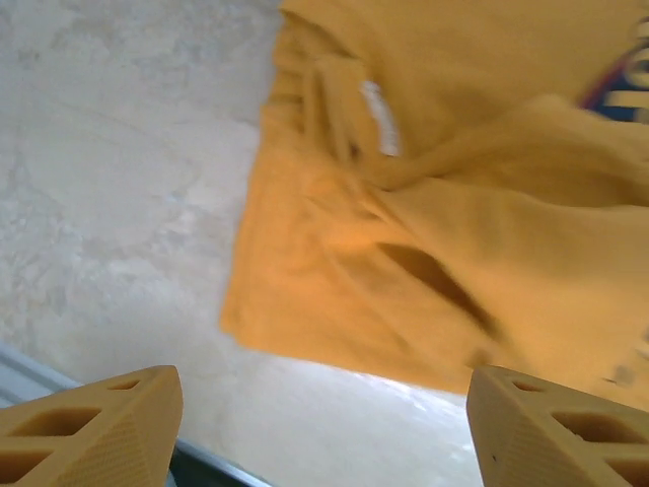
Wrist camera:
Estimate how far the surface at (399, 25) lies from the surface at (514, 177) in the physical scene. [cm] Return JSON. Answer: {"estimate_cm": 11.3}
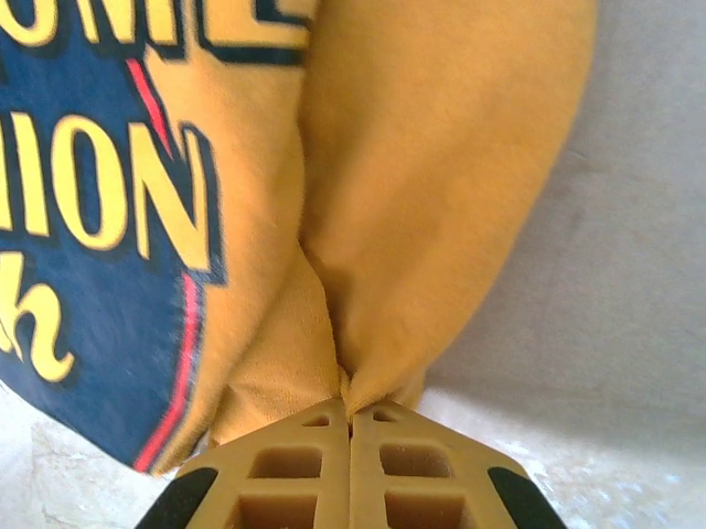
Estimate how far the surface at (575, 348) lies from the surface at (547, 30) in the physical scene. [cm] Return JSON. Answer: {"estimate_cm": 5.7}
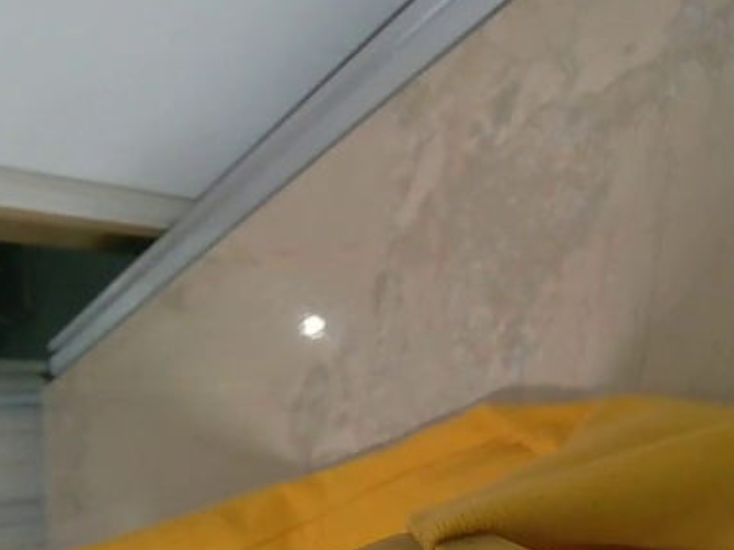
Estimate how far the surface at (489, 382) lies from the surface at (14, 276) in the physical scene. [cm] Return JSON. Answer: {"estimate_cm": 358.6}
